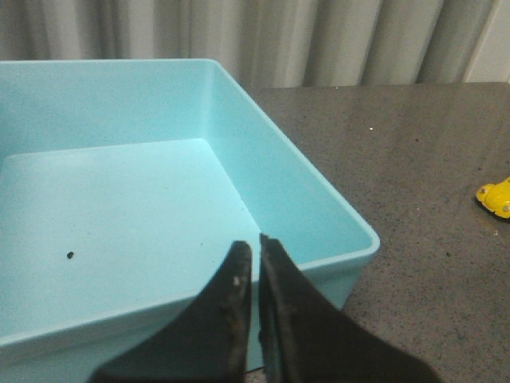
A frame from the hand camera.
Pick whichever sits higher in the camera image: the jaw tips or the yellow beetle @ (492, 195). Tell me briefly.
In the camera image, the yellow beetle @ (492, 195) appears higher than the jaw tips.
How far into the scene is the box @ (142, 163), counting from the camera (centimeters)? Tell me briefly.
Looks like 42.4 cm.
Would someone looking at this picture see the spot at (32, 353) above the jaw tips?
No.
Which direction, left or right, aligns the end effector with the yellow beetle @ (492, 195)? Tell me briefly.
Right, no doubt.
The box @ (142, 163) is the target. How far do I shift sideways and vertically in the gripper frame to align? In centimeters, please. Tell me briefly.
It's 11.8 cm to the left and 6.5 cm down.
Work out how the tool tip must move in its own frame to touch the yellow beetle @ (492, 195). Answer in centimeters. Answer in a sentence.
Move the gripper 26.7 cm to the right, 10.3 cm down and 30.1 cm forward.
